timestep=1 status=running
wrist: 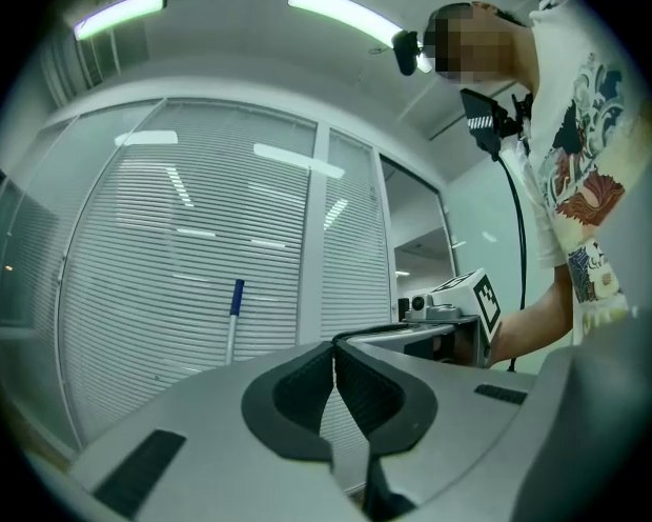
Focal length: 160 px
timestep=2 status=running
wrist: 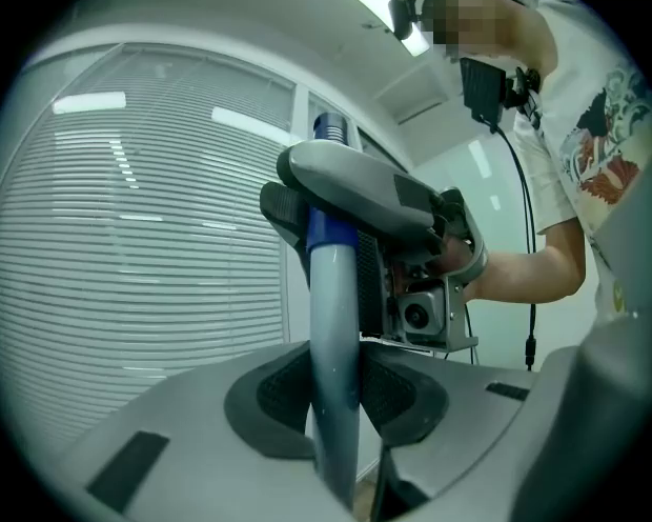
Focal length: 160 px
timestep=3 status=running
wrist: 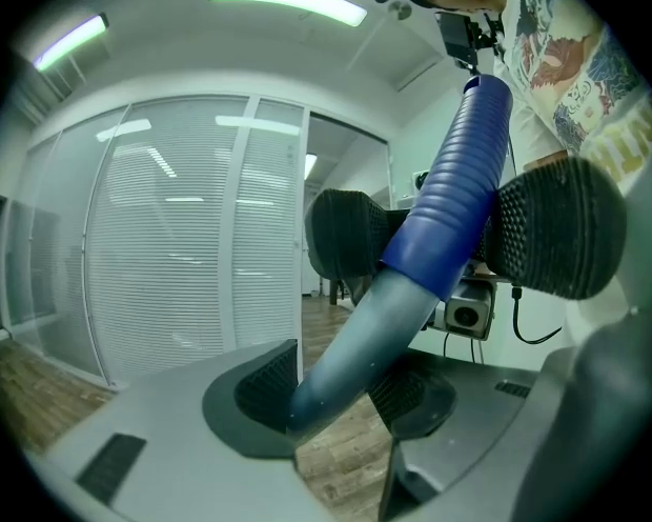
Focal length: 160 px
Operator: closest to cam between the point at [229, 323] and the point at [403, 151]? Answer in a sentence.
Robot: The point at [229, 323] is the nearer one.
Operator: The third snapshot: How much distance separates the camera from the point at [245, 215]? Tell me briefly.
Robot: Maybe 95.3 cm.
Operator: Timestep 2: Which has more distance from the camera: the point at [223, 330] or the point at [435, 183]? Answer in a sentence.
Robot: I'd go with the point at [435, 183].
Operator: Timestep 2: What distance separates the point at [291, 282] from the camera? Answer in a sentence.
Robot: The point at [291, 282] sits about 50.3 cm away.
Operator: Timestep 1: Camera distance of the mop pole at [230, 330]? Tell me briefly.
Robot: About 43.4 cm.
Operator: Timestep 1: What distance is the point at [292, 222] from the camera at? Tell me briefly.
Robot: 69.8 cm or so.
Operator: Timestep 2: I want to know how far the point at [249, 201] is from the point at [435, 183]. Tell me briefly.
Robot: Estimated: 171.1 cm.
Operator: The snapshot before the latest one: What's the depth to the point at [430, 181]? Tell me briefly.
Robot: Estimated at 136.8 cm.
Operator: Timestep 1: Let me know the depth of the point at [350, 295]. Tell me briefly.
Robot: 72.2 cm.
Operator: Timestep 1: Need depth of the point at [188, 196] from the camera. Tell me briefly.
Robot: Approximately 53.8 cm.
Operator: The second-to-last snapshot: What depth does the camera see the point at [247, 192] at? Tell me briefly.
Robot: Estimated at 46.3 cm.
